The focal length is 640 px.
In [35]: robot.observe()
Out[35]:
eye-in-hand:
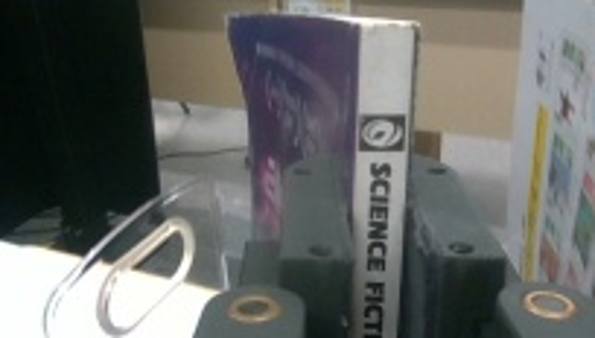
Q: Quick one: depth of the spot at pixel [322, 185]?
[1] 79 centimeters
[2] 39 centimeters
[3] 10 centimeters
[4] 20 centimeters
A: 3
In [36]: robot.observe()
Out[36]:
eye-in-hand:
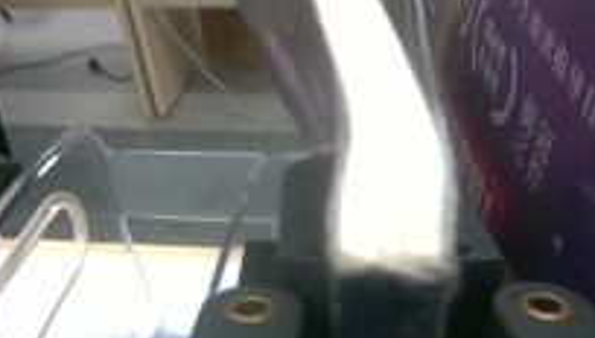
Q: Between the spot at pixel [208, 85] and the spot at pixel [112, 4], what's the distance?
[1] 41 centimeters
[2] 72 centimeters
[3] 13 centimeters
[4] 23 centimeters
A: 1
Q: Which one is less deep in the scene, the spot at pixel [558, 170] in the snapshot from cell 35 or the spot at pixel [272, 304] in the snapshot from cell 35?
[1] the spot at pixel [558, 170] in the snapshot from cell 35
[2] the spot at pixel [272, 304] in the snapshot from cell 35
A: 2
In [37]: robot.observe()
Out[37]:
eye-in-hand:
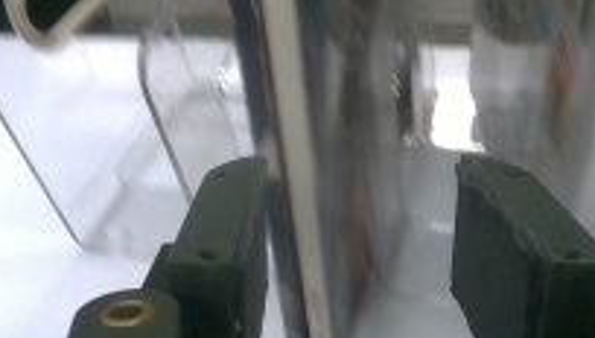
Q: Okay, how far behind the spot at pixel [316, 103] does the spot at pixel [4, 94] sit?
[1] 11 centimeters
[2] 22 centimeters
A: 1
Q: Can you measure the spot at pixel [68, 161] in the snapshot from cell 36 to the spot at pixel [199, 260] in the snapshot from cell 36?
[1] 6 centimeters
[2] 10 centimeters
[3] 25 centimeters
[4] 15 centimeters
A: 4
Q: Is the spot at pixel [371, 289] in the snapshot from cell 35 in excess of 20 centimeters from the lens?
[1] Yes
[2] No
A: 2
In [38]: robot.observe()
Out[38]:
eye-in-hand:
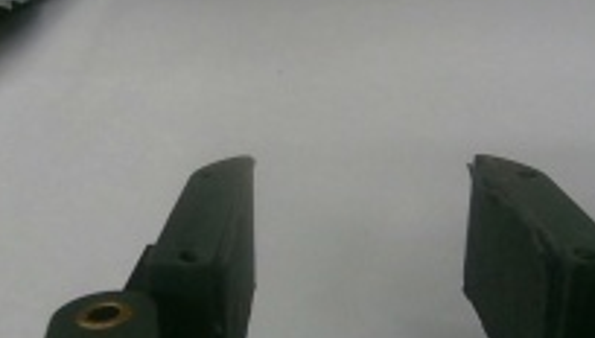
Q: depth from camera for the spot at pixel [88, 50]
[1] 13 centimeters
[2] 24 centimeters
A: 2
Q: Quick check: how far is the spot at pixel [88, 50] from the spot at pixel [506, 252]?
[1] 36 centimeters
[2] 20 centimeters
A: 2
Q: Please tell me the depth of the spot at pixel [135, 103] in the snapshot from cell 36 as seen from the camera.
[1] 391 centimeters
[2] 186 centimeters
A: 2
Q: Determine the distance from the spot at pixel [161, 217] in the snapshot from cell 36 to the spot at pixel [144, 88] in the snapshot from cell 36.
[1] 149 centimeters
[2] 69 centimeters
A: 1
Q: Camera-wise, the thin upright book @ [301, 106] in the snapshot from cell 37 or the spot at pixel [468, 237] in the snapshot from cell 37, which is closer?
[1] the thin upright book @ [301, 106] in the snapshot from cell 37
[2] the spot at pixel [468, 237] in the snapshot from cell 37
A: 2
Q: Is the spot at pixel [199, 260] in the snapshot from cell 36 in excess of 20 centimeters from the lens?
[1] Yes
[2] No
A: 1
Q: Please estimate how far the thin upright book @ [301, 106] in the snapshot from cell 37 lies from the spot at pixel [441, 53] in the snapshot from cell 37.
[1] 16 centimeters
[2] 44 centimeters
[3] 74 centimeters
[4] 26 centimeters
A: 4
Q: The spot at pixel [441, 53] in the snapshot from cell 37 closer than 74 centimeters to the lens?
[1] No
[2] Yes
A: 2
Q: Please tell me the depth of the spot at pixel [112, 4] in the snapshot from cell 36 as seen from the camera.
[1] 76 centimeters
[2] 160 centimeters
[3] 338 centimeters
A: 2
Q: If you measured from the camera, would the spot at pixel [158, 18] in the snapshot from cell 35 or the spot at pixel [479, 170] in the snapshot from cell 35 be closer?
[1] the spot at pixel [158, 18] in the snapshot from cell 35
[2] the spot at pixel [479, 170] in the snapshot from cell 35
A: 1
